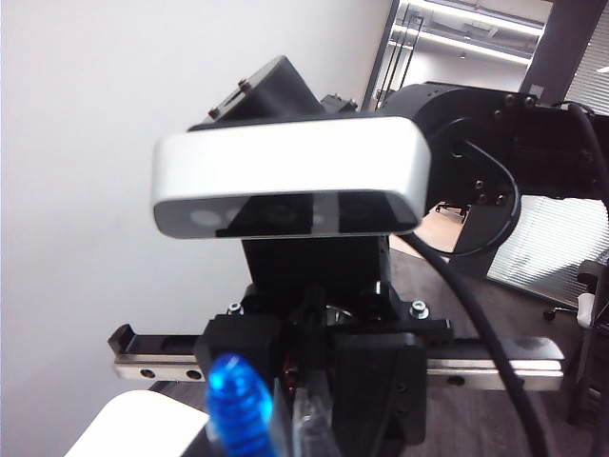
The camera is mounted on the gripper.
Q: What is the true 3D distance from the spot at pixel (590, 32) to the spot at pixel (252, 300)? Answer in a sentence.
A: The distance from the spot at pixel (590, 32) to the spot at pixel (252, 300) is 116 inches.
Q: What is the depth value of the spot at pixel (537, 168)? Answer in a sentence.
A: From the lens, the spot at pixel (537, 168) is about 9 inches away.
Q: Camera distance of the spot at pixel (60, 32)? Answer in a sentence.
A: In this image, the depth of the spot at pixel (60, 32) is roughly 26 inches.
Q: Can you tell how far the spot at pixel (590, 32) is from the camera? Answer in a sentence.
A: Relative to the camera, the spot at pixel (590, 32) sits at a depth of 95 inches.
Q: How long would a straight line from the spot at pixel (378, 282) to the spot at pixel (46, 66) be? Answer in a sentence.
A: A straight line from the spot at pixel (378, 282) to the spot at pixel (46, 66) would be 28 inches long.
